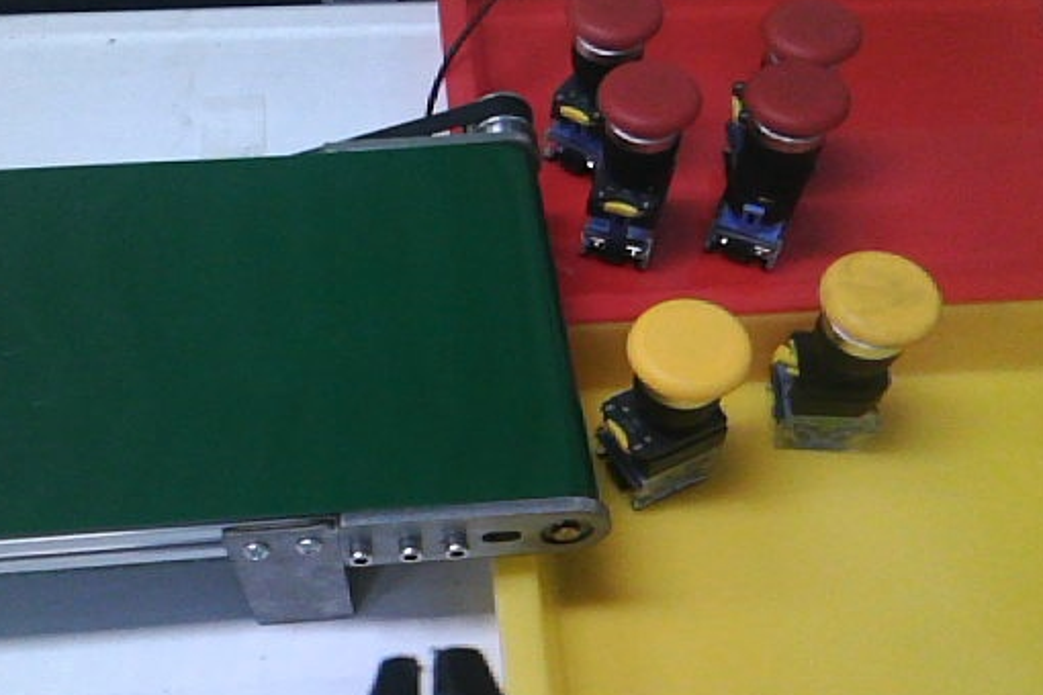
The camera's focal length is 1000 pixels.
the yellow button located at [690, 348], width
I'd say 0.037 meters.

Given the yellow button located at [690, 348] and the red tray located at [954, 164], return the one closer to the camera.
The yellow button is the nearer one.

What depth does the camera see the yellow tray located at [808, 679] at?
I'd say 0.334 meters.

